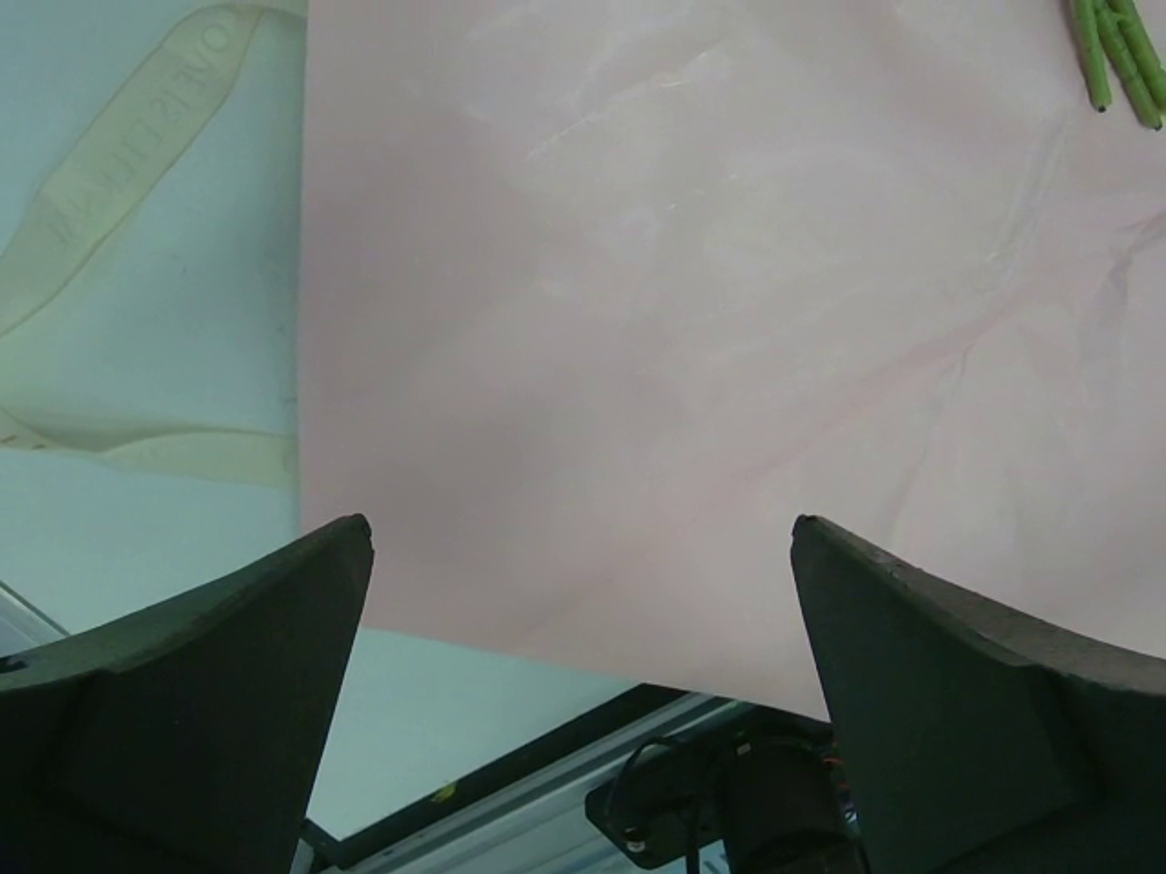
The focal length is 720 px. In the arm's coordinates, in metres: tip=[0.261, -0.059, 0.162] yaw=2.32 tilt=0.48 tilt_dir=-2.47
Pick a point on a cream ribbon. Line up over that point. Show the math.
Cream ribbon: at (179, 86)
Spot straight below the gripper: (569, 344)
Offset right in the image: about -0.131 m
Offset up in the image: about 0.092 m
Image right, in the arm's axes = (cos(yaw), sin(yaw)) = (cos(2.32), sin(2.32)) = (-0.681, 0.732)
Image up, in the arm's axes = (-sin(yaw), cos(yaw)) = (-0.732, -0.681)
Move = offset right * image right + offset up * image up = -0.131 * (-0.681, 0.732) + 0.092 * (-0.732, -0.681) = (0.022, -0.159) m
Goal = tip + move = (0.261, -0.059) + (0.022, -0.159) = (0.283, -0.218) m
Distance to move = sqrt(0.022^2 + (-0.159)^2) = 0.161 m
Lined up already (within 0.02 m)? 0.161 >= 0.02, so no
